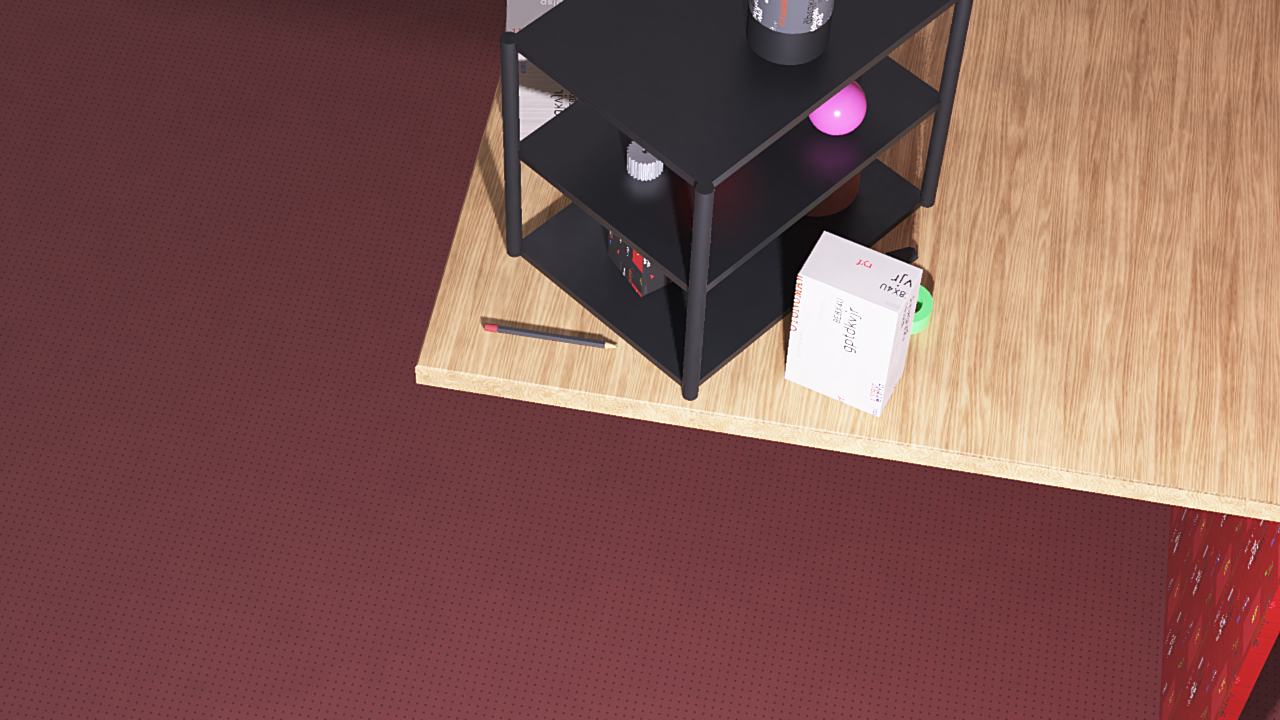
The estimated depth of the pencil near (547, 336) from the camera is 7.7 ft.
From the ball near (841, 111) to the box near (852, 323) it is 0.7 ft.
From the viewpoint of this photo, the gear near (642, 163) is 7.4 ft away.
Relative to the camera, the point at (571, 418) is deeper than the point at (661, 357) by 2.9 ft.
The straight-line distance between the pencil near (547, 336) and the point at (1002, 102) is 1.9 ft.
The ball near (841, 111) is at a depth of 7.4 ft.
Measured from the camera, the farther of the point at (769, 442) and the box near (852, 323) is the point at (769, 442).
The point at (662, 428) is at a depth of 10.5 ft.
